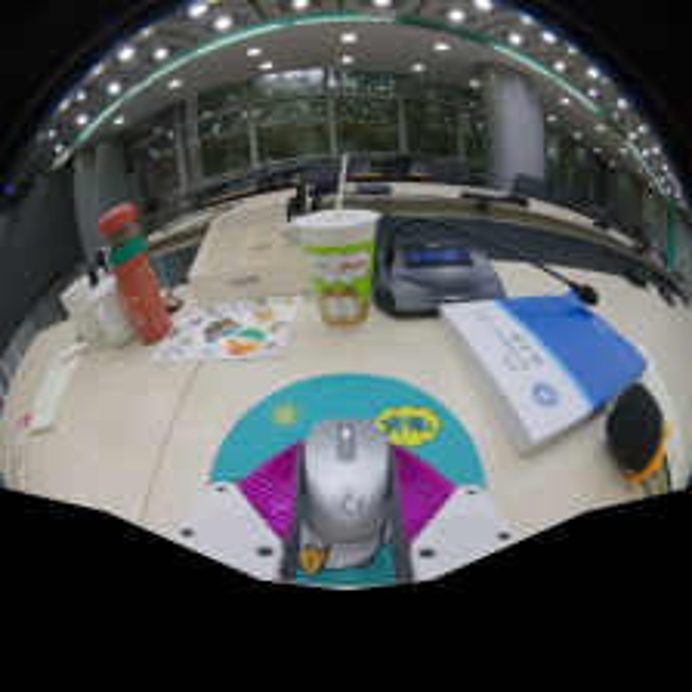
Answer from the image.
Give the 3D distance separating the grey mouse near (344,492) and the teal mouse mat near (344,396).
Answer: 13.2cm
How far off is pixel (539,418) from whoever took this picture?
Answer: 17.7cm
I want to know how far pixel (498,400) is from the camera.
Answer: 21.6cm
